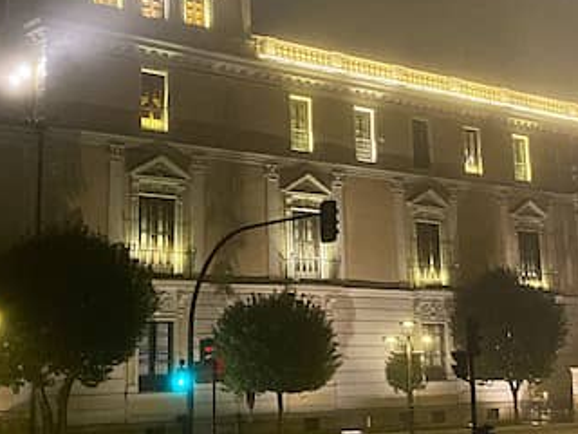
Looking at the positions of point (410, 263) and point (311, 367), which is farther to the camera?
point (410, 263)

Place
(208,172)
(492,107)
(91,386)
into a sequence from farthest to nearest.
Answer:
(492,107) → (208,172) → (91,386)

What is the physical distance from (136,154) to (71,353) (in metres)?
9.21

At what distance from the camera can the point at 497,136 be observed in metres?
50.6

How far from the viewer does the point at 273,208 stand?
136 feet

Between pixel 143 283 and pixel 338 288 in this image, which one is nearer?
pixel 143 283

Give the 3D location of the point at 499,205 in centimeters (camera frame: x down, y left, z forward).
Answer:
(-57, -1028, 4941)

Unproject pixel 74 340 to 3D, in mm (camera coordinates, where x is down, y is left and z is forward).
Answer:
(3752, 6495, 31338)

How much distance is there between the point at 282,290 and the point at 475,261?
1202 centimetres

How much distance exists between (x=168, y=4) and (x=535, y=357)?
2148cm

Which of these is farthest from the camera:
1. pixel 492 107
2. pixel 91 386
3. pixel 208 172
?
pixel 492 107

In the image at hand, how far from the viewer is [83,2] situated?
38045mm

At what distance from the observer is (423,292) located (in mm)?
45032

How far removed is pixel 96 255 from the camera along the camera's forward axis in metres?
32.6

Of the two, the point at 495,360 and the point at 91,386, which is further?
the point at 495,360

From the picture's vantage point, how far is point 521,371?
43.8 metres

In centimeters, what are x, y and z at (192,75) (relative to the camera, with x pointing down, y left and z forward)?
(-560, 381, 4020)

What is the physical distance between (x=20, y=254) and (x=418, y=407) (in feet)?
64.3

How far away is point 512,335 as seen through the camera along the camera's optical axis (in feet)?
143

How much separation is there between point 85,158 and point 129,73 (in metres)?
3.98

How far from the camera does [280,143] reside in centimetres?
4253

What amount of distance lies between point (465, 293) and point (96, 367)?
19.6 m

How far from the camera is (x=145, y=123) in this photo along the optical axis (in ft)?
128
